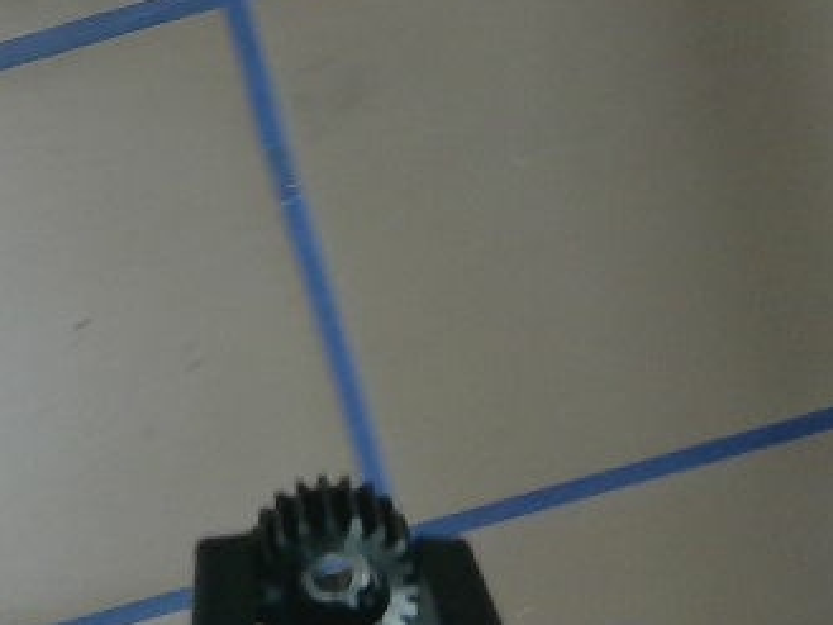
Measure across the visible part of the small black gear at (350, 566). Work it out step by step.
Physical size ≈ 2.0 cm
Opposite edges: (262, 566), (413, 566)
Size in pixels = 413 − 262 = 151 px
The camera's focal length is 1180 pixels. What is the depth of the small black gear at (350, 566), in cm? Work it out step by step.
Distance = focal length × physical size ÷ size in pixels = 1180 × 2.0 ÷ 151 = 15.6 cm
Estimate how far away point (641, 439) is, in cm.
49.2
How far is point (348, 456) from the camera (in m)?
0.49
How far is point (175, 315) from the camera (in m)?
0.47
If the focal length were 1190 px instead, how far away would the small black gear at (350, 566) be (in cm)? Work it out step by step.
Distance = focal length × physical size ÷ size in pixels = 1190 × 2.0 ÷ 151 = 15.8 cm
